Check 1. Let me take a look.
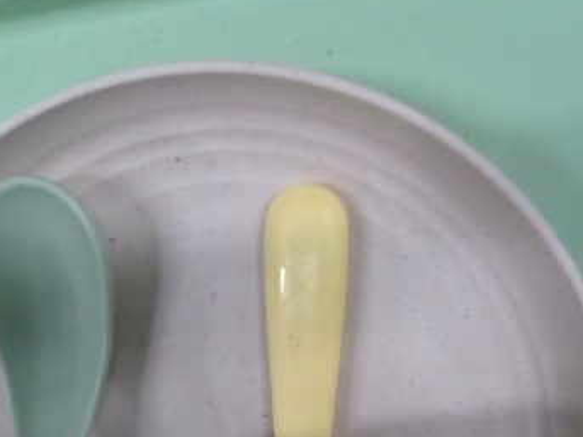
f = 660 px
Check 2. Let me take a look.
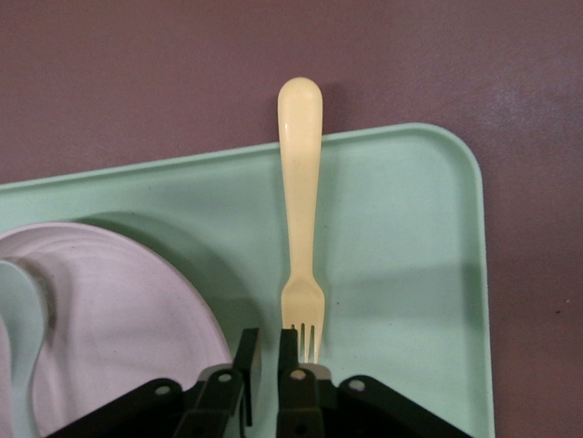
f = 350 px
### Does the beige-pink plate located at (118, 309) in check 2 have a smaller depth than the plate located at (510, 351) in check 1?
no

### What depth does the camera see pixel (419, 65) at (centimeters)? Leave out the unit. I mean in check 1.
17.7

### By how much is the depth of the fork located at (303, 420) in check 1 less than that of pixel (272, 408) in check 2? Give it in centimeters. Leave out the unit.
5.2

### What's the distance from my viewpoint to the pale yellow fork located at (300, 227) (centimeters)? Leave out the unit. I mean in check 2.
18.7

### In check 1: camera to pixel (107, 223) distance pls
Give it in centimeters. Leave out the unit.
18.6

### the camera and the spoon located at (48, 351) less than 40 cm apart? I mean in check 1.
yes

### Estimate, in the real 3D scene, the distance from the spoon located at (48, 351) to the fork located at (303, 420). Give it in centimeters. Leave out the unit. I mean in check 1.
7.1

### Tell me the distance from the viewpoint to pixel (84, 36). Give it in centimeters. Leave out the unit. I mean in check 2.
20.2

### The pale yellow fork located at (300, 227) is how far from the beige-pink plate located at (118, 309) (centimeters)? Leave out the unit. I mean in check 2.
13.3

